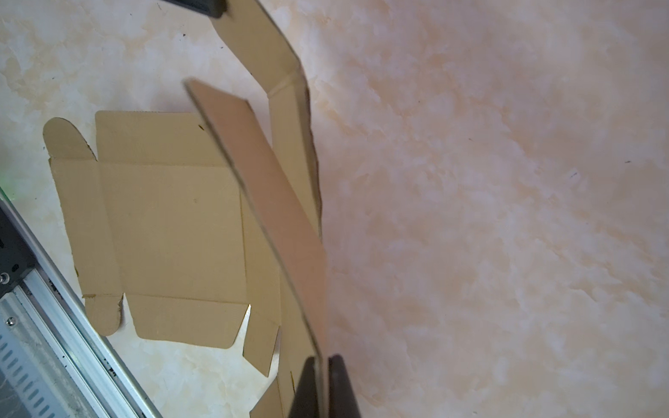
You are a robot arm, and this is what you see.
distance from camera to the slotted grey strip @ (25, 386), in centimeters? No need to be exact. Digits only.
33
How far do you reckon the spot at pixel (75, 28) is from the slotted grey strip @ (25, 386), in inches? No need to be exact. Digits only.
16
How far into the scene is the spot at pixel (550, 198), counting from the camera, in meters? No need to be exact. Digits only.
0.29
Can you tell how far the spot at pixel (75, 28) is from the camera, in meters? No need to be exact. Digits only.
0.32
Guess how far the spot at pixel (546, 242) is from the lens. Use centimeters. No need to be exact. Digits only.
29
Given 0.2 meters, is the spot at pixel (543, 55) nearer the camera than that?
no
